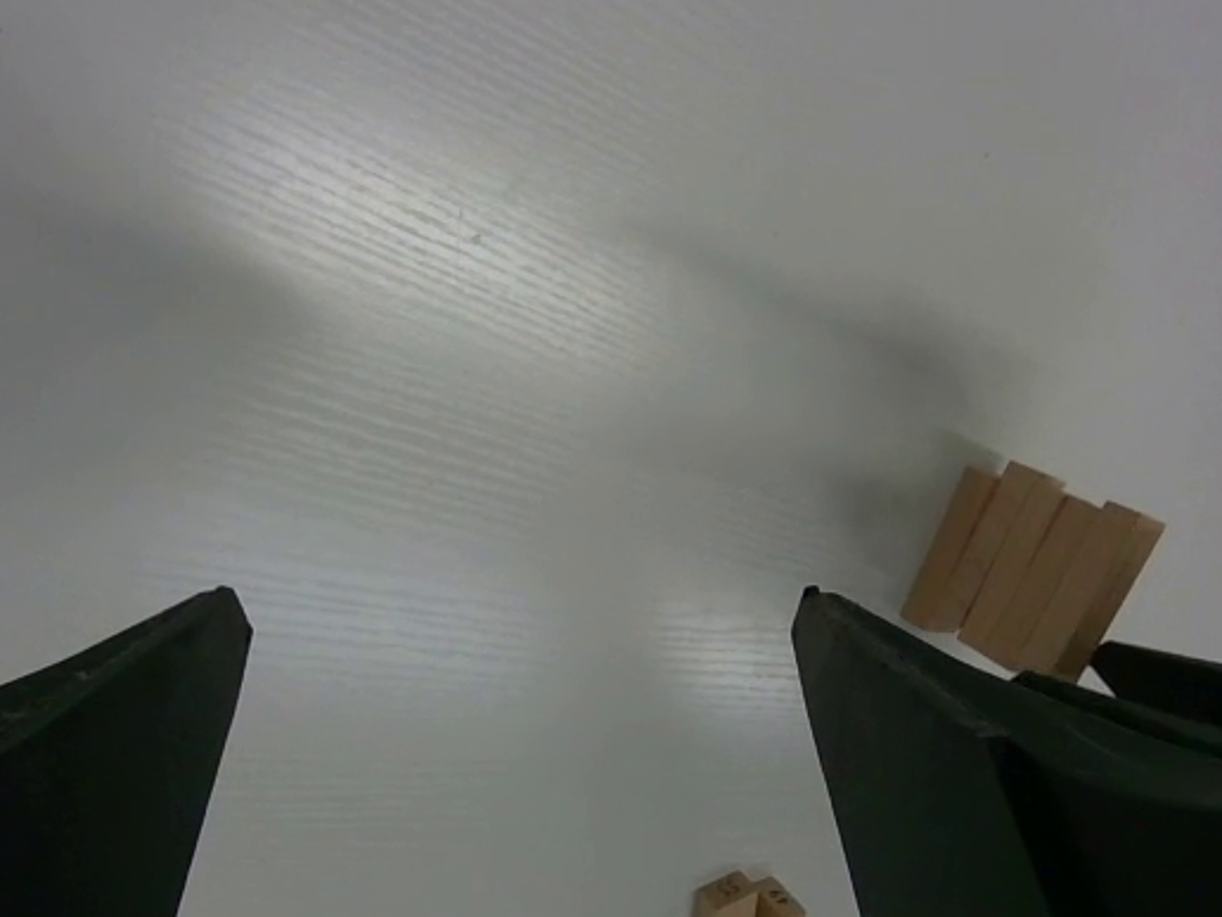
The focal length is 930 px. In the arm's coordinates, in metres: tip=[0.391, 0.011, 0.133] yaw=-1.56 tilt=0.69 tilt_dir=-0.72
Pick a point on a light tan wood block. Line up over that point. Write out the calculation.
Light tan wood block: at (1045, 498)
Spot straight below the gripper: (307, 417)
Error right in the image ≈ 0.286 m
Error up in the image ≈ -0.070 m
Image right, in the arm's axes = (cos(yaw), sin(yaw)) = (cos(-1.56), sin(-1.56)) = (0.011, -1.000)
Image up, in the arm's axes = (-sin(yaw), cos(yaw)) = (1.000, 0.011)
Move = error right × image right + error up × image up = 0.286 × (0.011, -1.000) + (-0.070) × (1.000, 0.011) = (-0.067, -0.287) m
Goal = tip + move = (0.391, 0.011) + (-0.067, -0.287) = (0.324, -0.276) m
Length of the move = √((-0.067)² + (-0.287)²) = 0.295 m
Lined up before the move (within 0.02 m)? 0.295 ≥ 0.02, so no
